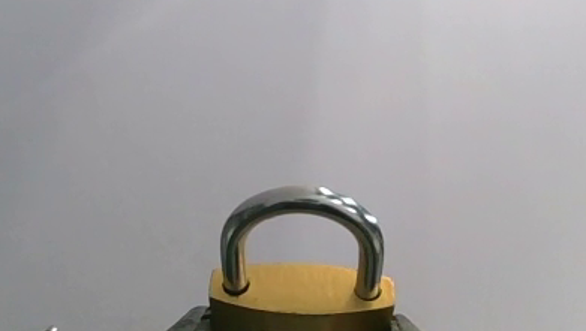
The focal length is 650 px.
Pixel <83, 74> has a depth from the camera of 79.9 centimetres.
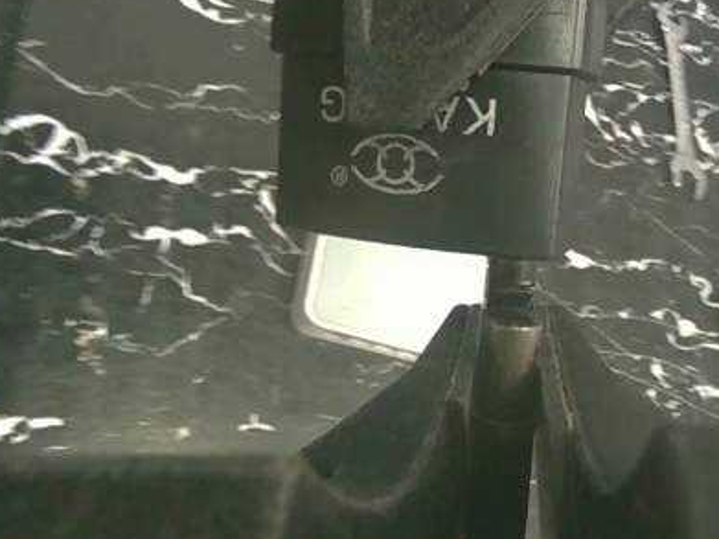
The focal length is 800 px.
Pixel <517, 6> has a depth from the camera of 11.2 centimetres.
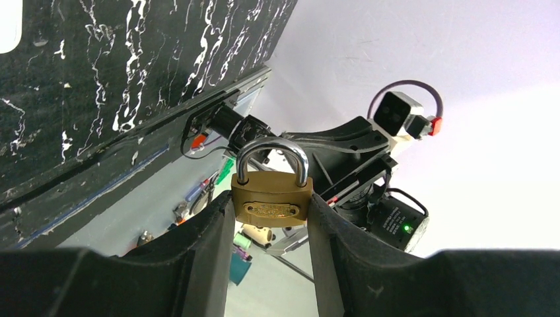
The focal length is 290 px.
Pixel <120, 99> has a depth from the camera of 32.0 centimetres.
